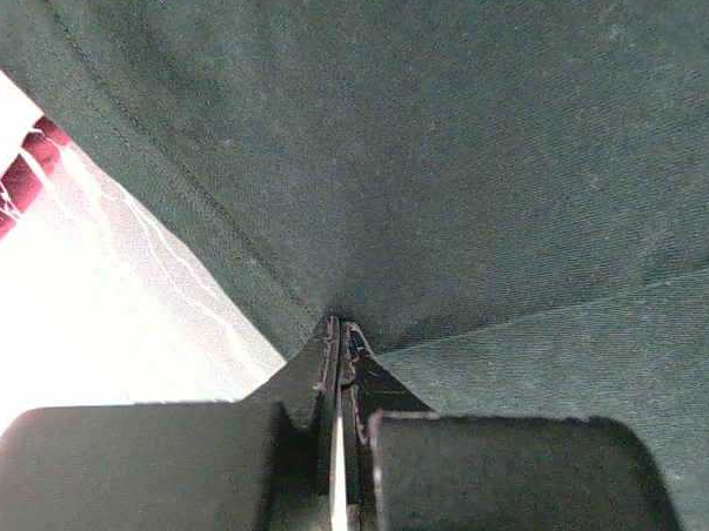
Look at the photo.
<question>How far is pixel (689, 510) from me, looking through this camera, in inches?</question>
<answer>Approximately 4.9in.</answer>
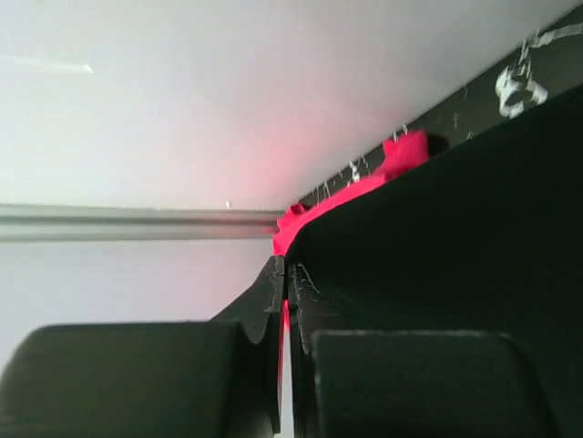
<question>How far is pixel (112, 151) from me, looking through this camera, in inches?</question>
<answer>Approximately 10.2in.</answer>
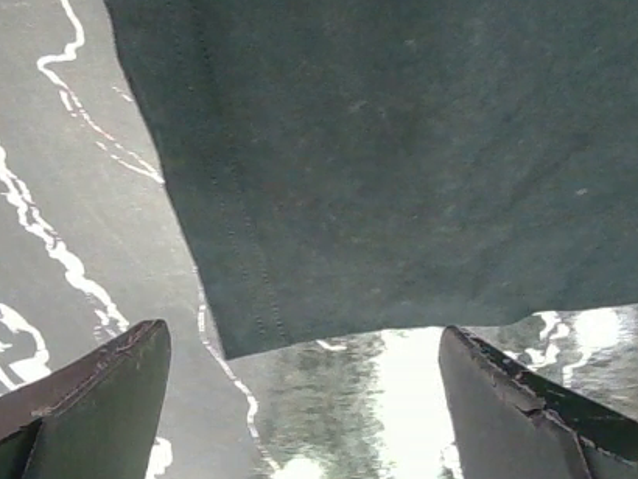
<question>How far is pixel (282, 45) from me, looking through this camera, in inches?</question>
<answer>Approximately 6.3in.</answer>
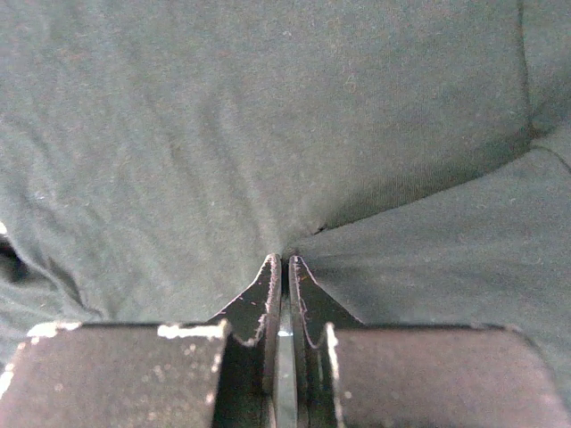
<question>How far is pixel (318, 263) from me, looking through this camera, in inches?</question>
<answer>Approximately 6.2in.</answer>
